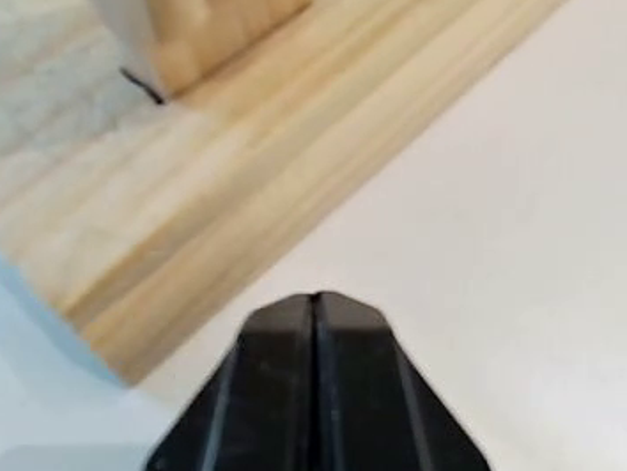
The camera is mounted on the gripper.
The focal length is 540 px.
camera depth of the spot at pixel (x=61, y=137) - 4.5 in
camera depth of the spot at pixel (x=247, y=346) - 2.9 in
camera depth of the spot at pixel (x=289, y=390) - 2.6 in
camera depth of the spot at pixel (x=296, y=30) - 5.0 in
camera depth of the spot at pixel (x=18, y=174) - 4.3 in
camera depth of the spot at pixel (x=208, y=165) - 4.1 in
